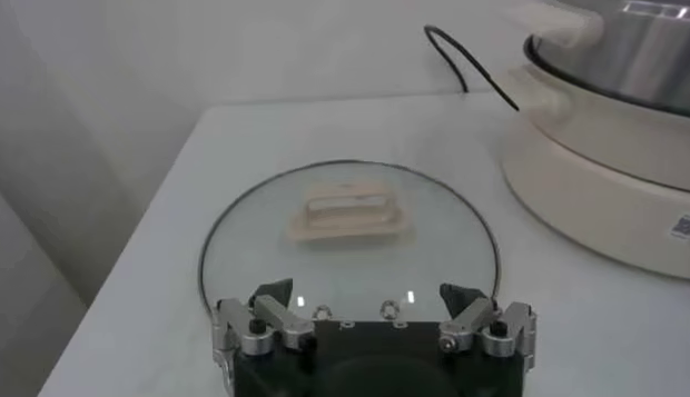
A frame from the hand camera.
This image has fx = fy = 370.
Prompt: Which is more close to camera, point (509, 202) or point (97, 56)?
Response: point (509, 202)

Prompt: closer one? point (159, 31) / point (551, 18)
Response: point (551, 18)

Prompt: Which is at less depth: point (397, 98) or point (240, 25)?
Response: point (240, 25)

Prompt: What's the camera's distance to point (567, 89) in cm? Number only.
Response: 30.4

Prompt: Compute the norm of the vector from point (567, 89) to point (509, 202). In cm, please. Number only.
Response: 14.5

